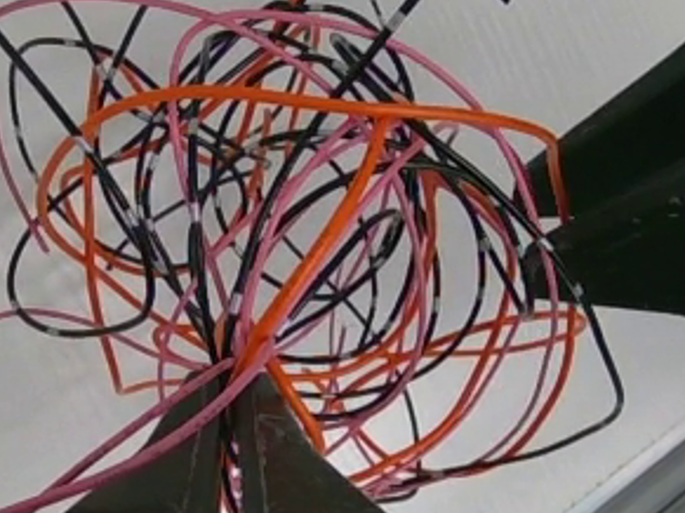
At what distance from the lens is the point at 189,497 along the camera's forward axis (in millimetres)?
89

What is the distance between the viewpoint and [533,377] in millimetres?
345

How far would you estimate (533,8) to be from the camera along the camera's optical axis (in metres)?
0.351

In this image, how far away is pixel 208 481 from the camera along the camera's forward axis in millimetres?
98

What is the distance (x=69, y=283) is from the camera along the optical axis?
0.893 ft

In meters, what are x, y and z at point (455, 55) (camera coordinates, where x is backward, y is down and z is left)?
(-0.337, -0.072, -0.038)

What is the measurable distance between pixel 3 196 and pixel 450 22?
170 millimetres

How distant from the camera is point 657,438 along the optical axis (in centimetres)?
36.7

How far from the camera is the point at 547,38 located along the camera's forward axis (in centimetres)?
35.3

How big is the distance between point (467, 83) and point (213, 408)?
9.44 inches

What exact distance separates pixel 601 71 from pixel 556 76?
20 millimetres

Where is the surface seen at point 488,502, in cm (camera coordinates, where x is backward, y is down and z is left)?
(-33.3, 8.9, -5.0)

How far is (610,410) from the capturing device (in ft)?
1.178

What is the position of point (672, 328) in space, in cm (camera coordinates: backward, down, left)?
(-37.7, 2.9, -12.8)

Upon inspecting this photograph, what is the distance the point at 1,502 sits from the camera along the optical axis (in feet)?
0.851

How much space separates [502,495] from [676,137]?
0.647ft
